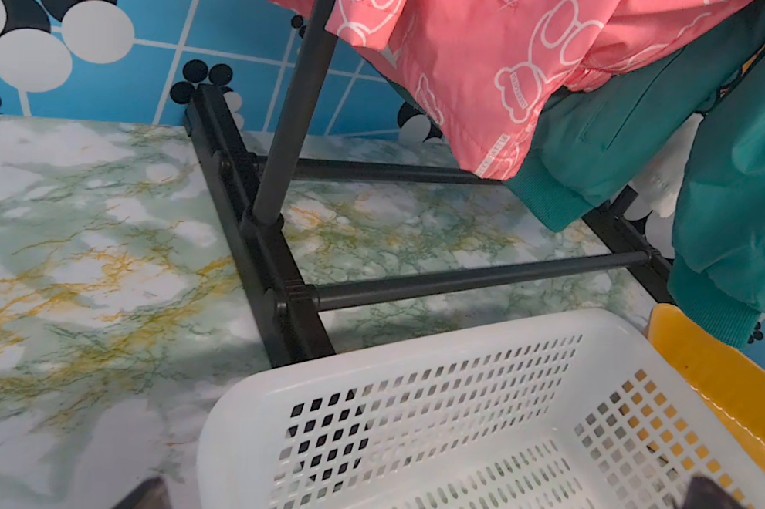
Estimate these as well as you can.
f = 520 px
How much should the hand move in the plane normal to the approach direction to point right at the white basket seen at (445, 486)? right 2.1cm, down 24.2cm
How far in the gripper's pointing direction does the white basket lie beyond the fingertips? 18.5cm
